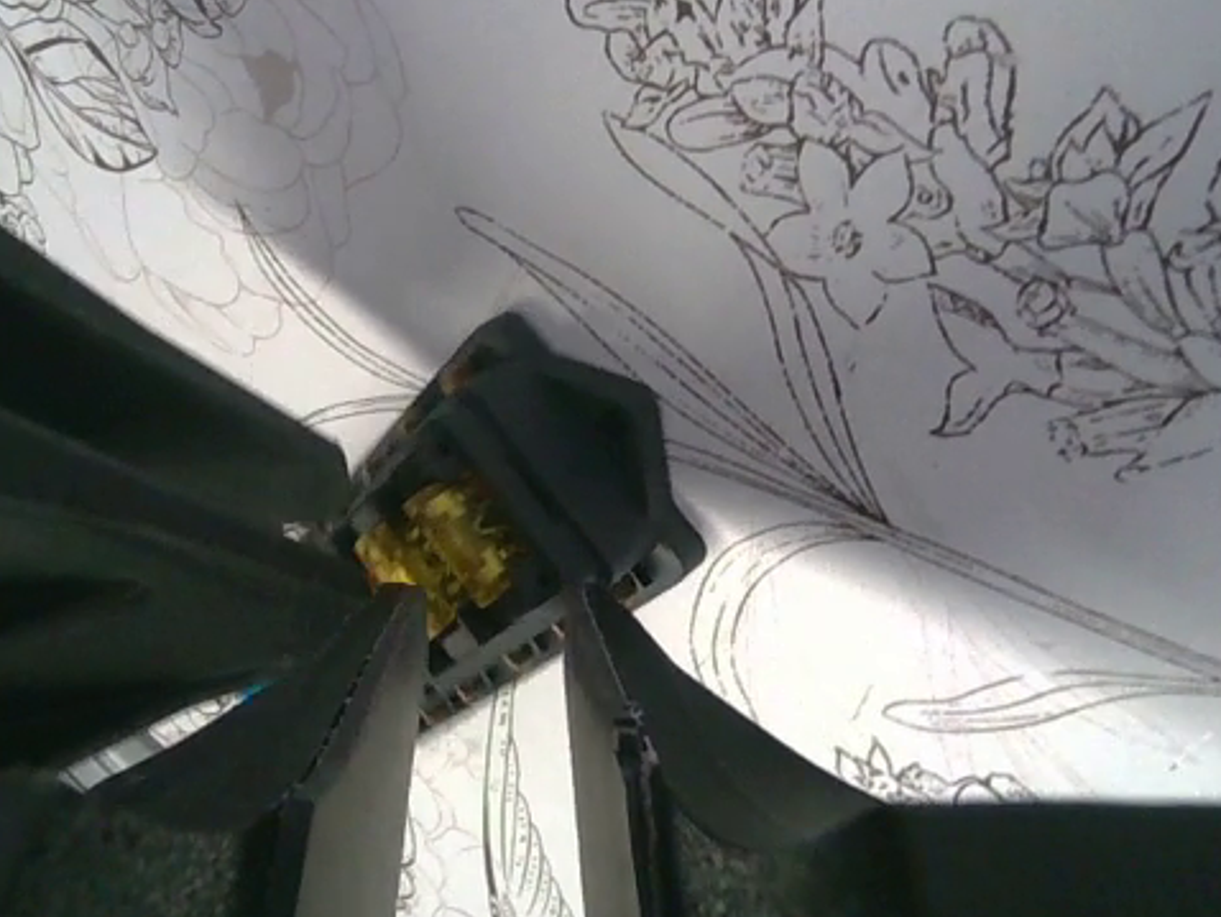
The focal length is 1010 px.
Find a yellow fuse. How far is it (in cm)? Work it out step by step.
Position in the image: (386, 555)
Edges: (362, 537), (453, 615)
Span in pixels = √((453 − 362)² + (615 − 537)²) = 120 px
Physical span ≈ 2.0 cm
Depth = focal length × physical span / span in pixels = 1010 × 2.0 / 120 = 16.8 cm
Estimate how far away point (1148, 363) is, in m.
0.114
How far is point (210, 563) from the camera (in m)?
0.127
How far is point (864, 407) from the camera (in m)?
0.137
